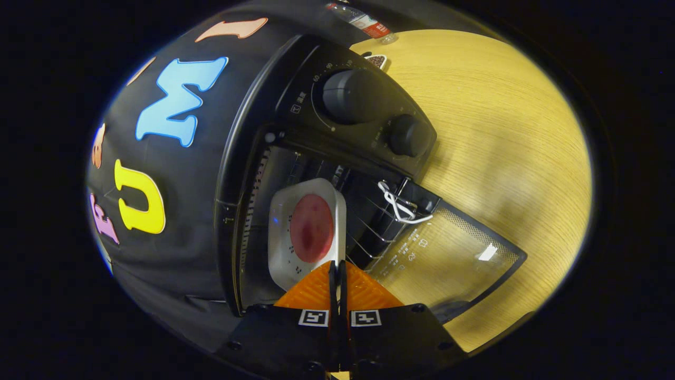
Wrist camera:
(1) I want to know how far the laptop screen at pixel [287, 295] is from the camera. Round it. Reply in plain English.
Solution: I can't answer that: there isn't a laptop screen in the photo.
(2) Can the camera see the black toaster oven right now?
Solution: Yes
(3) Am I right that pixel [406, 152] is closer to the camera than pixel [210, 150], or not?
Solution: Yes
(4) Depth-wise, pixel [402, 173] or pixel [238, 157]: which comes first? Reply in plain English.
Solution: Pixel [402, 173] and pixel [238, 157] differ in depth, and the closer of them is pixel [238, 157].
